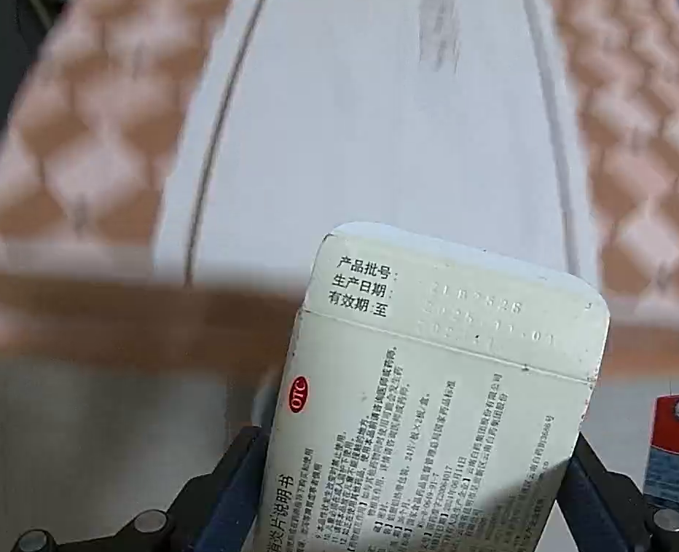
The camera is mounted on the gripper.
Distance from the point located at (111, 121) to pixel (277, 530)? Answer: 10.1 in.
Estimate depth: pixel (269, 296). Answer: 9.0 in.
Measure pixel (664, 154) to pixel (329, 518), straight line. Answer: 14.1 in.
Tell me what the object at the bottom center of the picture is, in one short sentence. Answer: It is a pale medicine box with Chinese text printed on it.
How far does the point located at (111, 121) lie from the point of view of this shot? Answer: 9.8 in.
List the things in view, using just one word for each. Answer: Box, gripper, panel, tablecloth
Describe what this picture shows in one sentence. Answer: A gripper holds a pale medicine box with Chinese printing in front of a surface with a brown and pink diamond pattern and a white sheet-like panel on it.
